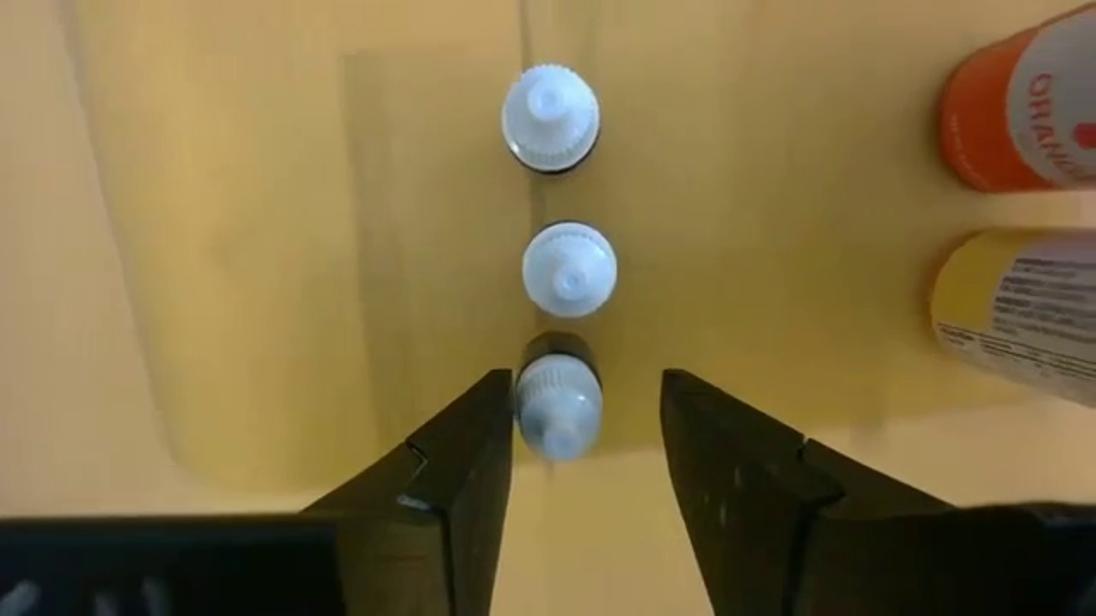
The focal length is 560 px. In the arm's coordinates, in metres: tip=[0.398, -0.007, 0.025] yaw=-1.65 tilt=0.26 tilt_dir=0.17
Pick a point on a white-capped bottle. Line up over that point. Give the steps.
White-capped bottle: at (557, 394)
Spot straight below the gripper: (597, 400)
Gap right in the picture ≈ -0.007 m
Gap up in the picture ≈ 0.003 m
Picture right, in the arm's axes = (cos(yaw), sin(yaw)) = (cos(-1.65), sin(-1.65)) = (-0.079, -0.997)
Picture up, in the arm's axes = (-sin(yaw), cos(yaw)) = (0.997, -0.079)
Move = gap right · picture right + gap up · picture up = -0.007 · (-0.079, -0.997) + 0.003 · (0.997, -0.079) = (0.004, 0.007) m
Goal = tip + move = (0.398, -0.007) + (0.004, 0.007) = (0.402, 0.000) m
Distance to move = √(0.004² + 0.007²) = 0.008 m
Lined up before the move (within 0.02 m)? 0.008 < 0.02, so yes
